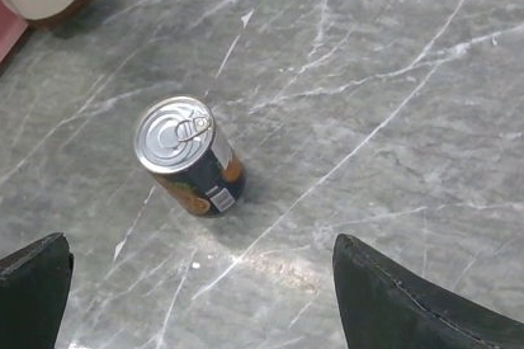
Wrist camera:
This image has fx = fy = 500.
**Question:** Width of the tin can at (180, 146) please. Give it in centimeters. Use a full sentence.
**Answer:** A grasp on the tin can at (180, 146) requires a jaw opening of about 6.8 centimeters.

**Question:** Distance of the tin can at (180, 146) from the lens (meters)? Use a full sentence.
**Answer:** From the viewpoint of this photo, the tin can at (180, 146) is 0.409 meters away.

